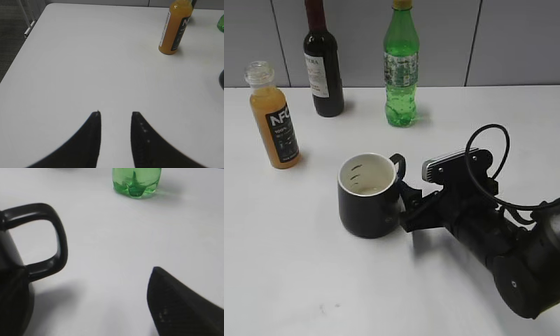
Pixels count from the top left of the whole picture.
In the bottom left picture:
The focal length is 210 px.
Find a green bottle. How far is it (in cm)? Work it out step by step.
Pixel: (137, 172)
Endpoints: (112, 171), (161, 173)
Apparent size = √((161 − 112)² + (173 − 171)²) = 49 px
True size ≈ 6.0 cm
Distance = focal length × true size ÷ apparent size = 210 × 6.0 ÷ 49 = 25.7 cm
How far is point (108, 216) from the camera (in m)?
0.241
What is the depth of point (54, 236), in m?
0.218
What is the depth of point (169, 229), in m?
0.222
